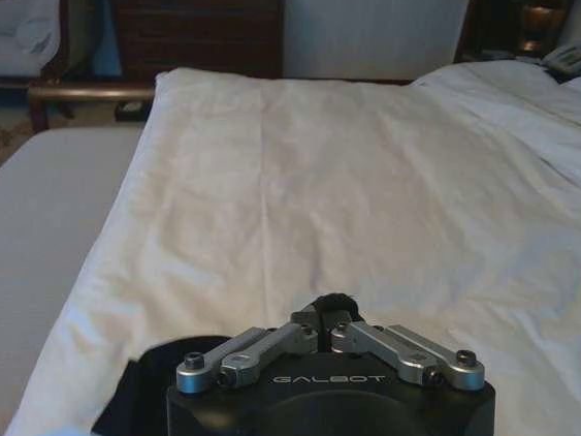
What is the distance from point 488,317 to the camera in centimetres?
61.3

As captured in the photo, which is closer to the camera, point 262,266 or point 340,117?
point 262,266

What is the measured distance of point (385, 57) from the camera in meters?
3.496

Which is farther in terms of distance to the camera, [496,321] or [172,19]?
[172,19]

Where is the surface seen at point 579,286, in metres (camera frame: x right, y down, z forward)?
(0.488, 0.116, 0.674)

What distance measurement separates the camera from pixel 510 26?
3.082m

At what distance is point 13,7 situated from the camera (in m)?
2.921

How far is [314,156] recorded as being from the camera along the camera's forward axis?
3.321ft

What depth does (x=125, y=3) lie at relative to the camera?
265.9 cm

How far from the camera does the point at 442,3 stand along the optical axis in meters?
3.307

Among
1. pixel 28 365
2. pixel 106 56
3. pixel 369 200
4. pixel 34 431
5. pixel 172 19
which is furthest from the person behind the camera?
pixel 106 56

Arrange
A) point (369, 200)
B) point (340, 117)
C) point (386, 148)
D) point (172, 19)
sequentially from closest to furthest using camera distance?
point (369, 200), point (386, 148), point (340, 117), point (172, 19)

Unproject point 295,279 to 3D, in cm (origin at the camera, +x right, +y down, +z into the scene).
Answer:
(0.8, 9.6, 63.5)

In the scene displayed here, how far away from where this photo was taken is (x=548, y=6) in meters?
2.152

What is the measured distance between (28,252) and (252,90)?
0.852 metres

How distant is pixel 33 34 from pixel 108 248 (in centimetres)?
269.4

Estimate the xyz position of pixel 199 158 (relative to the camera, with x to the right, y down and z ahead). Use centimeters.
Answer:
(-21.9, -14.3, 98.3)

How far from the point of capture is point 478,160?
40.64 inches

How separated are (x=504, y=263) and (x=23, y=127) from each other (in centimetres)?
291.5

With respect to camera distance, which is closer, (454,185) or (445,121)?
(454,185)

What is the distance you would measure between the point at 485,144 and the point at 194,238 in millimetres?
861

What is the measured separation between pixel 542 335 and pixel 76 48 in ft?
9.922

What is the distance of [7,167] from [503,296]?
1.412 m
